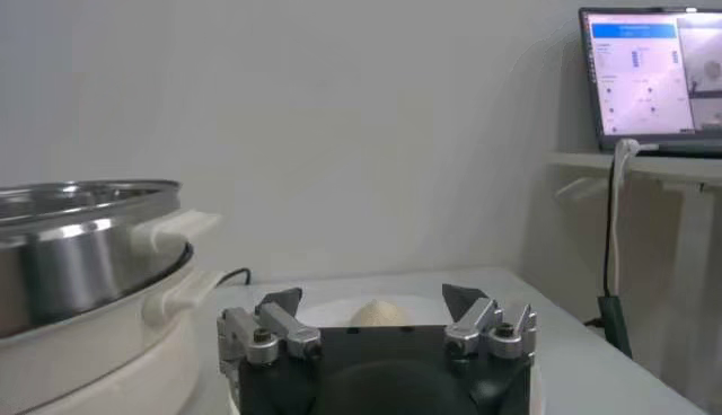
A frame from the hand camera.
point <676, 202> depth estimate (centimeters):
71.8
range to point <394, 100> (centimeters):
64.7
real distance point <661, 297> to point <628, 293> (centimeters):
7.4
viewer distance to point <200, 151> (centimeters):
62.9
